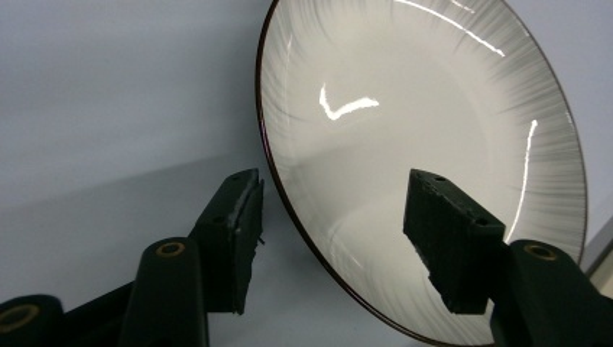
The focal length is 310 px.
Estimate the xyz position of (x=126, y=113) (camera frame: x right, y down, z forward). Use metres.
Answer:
(-0.064, -0.021, 0.112)

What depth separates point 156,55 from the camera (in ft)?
0.395

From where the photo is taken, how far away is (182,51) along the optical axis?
0.410 feet

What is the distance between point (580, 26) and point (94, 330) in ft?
1.364

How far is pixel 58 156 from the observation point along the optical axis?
0.101 meters

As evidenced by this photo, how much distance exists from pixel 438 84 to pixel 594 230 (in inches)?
6.33

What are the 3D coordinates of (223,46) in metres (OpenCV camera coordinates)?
(-0.035, -0.053, 0.132)

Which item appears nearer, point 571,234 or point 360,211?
point 360,211

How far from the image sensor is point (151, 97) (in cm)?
11.6

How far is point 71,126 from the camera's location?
0.341 feet

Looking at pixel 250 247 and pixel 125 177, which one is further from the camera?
pixel 125 177

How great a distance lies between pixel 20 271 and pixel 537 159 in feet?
0.766

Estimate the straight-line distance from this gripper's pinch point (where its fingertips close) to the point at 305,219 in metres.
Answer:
0.016

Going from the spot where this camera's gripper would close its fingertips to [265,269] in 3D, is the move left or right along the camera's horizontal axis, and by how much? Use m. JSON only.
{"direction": "left", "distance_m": 0.026}

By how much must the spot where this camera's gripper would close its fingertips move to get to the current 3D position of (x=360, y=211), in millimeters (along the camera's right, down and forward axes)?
(13, 10, 20)

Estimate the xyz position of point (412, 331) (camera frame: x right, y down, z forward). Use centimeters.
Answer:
(3.6, 5.3, 10.5)

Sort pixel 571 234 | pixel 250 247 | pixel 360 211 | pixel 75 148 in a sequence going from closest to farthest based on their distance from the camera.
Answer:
pixel 250 247 < pixel 75 148 < pixel 360 211 < pixel 571 234

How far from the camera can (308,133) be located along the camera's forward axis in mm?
130

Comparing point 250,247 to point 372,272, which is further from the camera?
point 372,272

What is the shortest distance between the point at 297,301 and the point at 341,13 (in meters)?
0.128

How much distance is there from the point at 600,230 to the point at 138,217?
0.955 ft

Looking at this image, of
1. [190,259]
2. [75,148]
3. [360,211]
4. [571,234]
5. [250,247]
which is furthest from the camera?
[571,234]

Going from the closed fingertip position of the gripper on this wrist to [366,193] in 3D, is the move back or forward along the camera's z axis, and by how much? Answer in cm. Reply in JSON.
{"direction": "forward", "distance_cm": 2.4}

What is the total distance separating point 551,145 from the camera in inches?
6.91

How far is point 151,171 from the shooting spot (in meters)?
0.111

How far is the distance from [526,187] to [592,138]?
13.8 centimetres

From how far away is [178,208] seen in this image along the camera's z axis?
11.2cm
